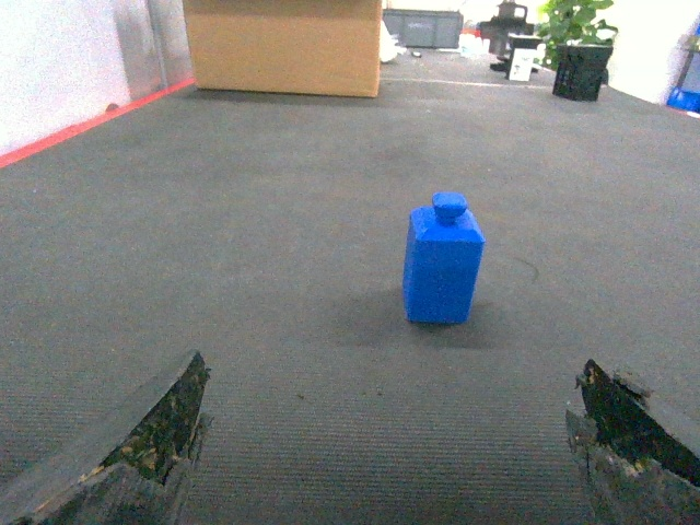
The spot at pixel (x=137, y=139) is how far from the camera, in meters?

0.711 m

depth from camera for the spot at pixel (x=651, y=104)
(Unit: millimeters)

1193 mm

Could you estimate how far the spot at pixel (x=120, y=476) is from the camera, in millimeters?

68 mm

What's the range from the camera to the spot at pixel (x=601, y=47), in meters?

1.118 m

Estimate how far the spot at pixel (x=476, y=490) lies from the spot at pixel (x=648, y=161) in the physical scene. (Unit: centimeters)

70.4 cm

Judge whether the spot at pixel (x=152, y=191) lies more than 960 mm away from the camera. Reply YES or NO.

NO

